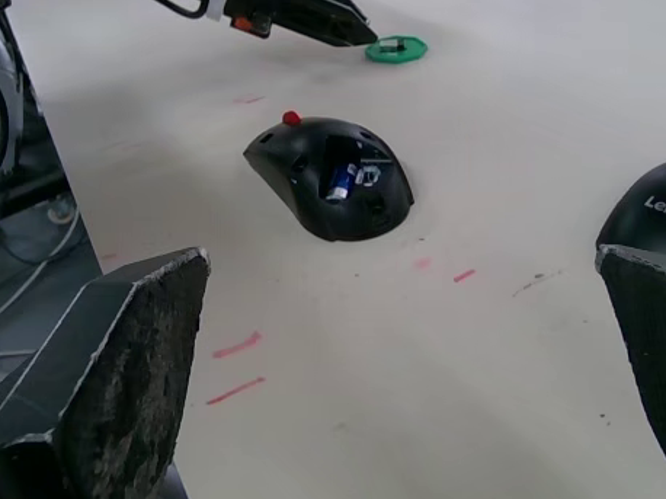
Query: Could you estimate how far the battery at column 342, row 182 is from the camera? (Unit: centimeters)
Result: 27.6 centimeters
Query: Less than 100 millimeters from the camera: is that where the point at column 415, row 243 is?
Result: no
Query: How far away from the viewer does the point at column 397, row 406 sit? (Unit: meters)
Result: 0.199 meters
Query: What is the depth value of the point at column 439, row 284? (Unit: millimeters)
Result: 243 millimeters
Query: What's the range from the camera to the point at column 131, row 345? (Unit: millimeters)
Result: 70 millimeters
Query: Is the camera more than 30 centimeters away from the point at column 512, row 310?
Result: no
